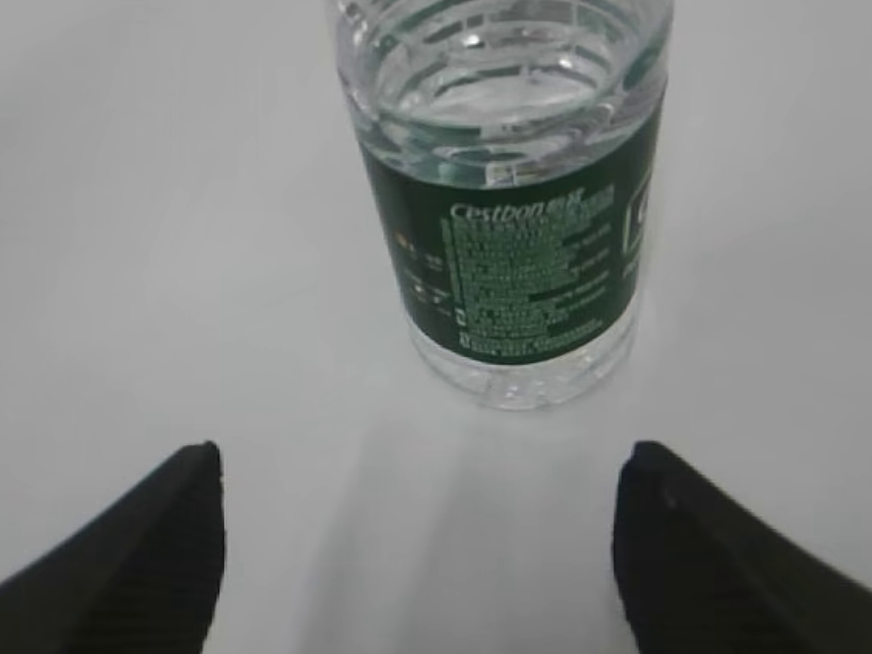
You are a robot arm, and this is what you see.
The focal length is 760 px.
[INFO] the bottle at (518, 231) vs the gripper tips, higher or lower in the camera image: higher
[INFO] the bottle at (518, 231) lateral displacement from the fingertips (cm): right by 2
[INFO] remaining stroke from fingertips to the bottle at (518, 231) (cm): 3
